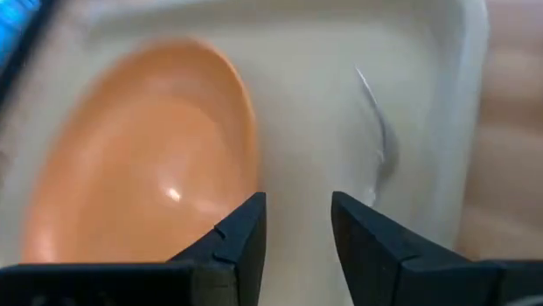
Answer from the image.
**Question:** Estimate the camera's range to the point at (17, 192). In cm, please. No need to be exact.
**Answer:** 35cm

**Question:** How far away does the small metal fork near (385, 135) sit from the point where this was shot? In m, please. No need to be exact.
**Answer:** 0.17m

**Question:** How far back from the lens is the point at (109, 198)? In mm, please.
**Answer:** 265mm

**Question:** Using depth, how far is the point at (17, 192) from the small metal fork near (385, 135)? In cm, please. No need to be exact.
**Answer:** 42cm

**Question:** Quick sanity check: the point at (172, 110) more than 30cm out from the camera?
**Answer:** no

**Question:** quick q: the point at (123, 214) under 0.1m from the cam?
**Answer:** no

